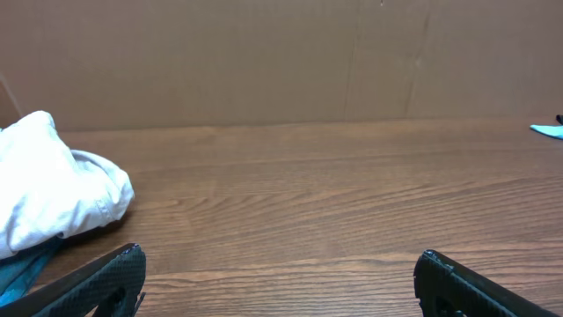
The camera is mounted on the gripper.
**Question:** If the hand keeps moving straight where it points, how far until the fingertips are level with the blue cloth at pixel <22, 267>?
1) 125 millimetres 2) 512 millimetres 3) 253 millimetres 4) 1035 millimetres
**Answer:** 1)

**Question:** What's the sideways correction so the jaws line up with the blue cloth at pixel <22, 267>?
1) left by 247 millimetres 2) right by 247 millimetres
**Answer:** 1)

